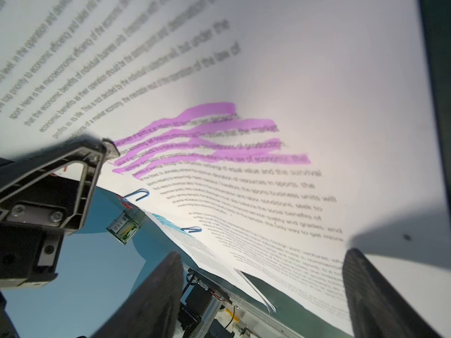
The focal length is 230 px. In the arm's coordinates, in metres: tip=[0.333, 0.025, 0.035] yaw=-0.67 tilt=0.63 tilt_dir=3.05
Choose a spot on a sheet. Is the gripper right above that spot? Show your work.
Sheet: pixel (241, 60)
Where the gripper would land: (288, 213)
Error right in the image ≈ -0.019 m
Error up in the image ≈ 0.071 m
Image right, in the arm's axes = (cos(yaw), sin(yaw)) = (cos(-0.67), sin(-0.67)) = (0.784, -0.621)
Image up, in the arm's axes = (-sin(yaw), cos(yaw)) = (0.621, 0.784)
Move = error right · image right + error up · image up = -0.019 · (0.784, -0.621) + 0.071 · (0.621, 0.784) = (0.029, 0.067) m
Target = tip + move = (0.333, 0.025) + (0.029, 0.067) = (0.362, 0.092) m
Length of the move = √(0.029² + 0.067²) = 0.073 m
Lined up (within 0.02 m)? 0.073 ≥ 0.02, so no
